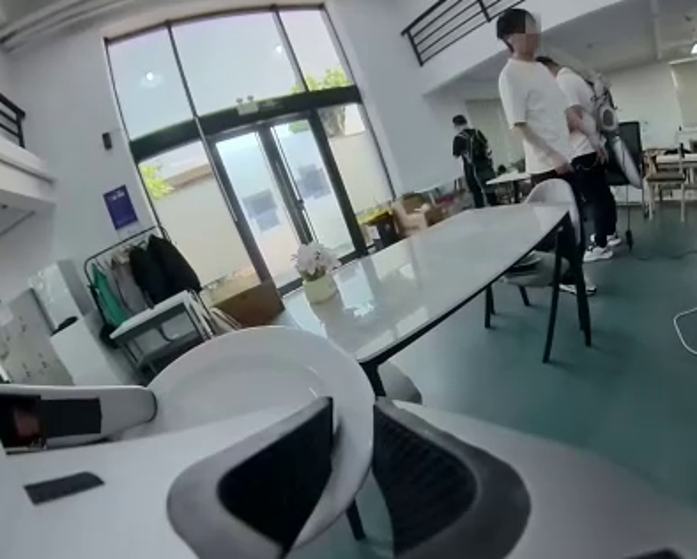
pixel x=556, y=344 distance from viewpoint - 116 centimeters
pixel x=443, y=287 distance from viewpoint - 67 centimeters
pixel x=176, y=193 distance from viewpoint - 297 centimeters
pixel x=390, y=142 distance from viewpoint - 391 centimeters
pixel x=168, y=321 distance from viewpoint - 215 centimeters
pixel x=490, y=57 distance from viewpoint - 288 centimeters
